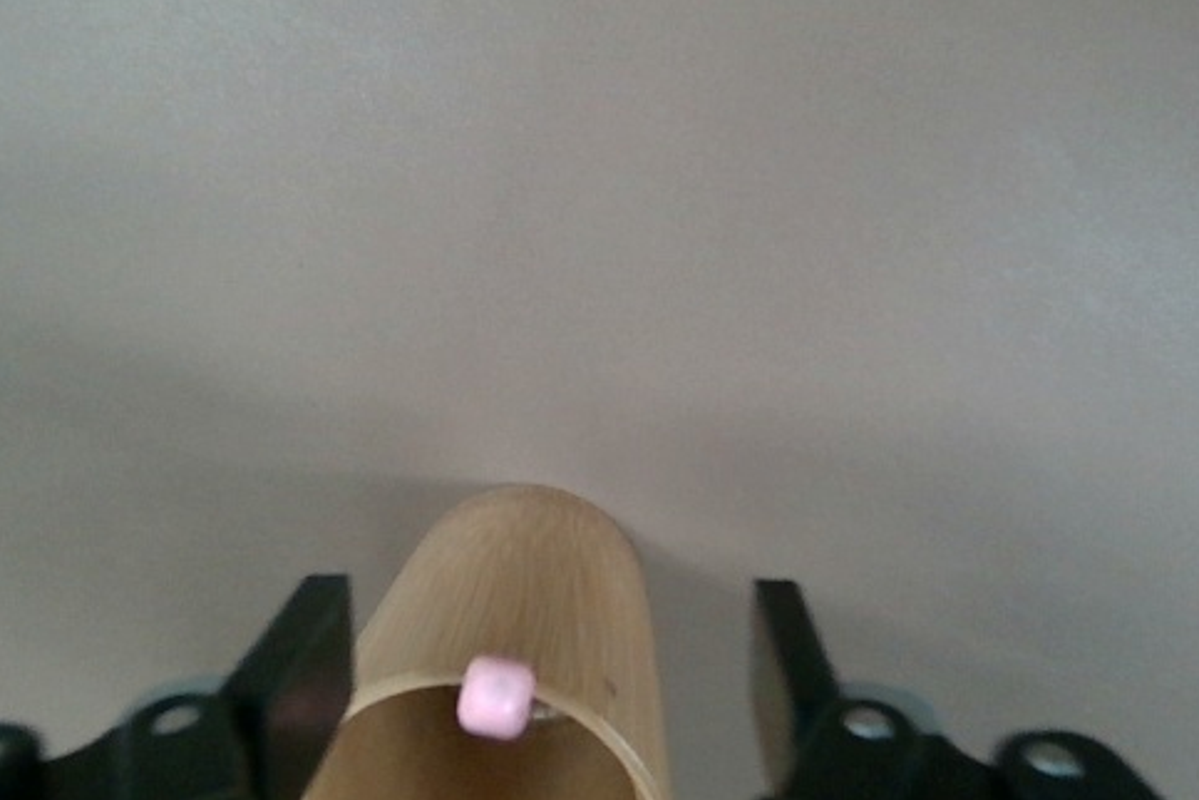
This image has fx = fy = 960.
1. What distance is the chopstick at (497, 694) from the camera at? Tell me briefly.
7.0 inches or so.
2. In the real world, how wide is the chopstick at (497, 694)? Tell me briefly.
Around 0.5 inches, I'd say.
